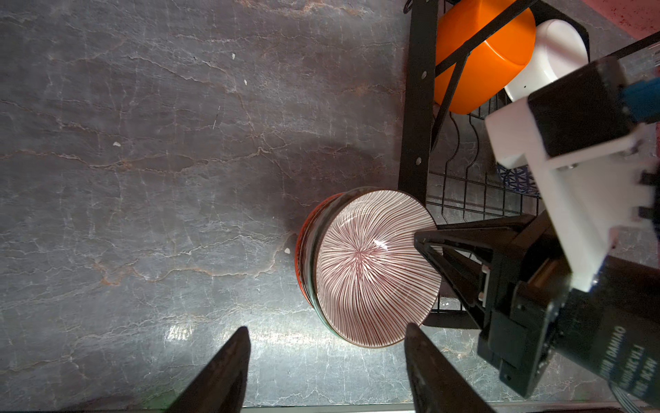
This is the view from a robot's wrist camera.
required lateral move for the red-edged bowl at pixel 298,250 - Left
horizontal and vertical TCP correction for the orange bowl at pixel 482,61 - 6.3 inches right; 4.1 inches up
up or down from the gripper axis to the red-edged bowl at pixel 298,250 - Down
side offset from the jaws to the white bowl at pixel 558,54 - 12.1 inches right
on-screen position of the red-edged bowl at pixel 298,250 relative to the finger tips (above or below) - Above
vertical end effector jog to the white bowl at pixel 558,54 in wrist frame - 4.6 inches up
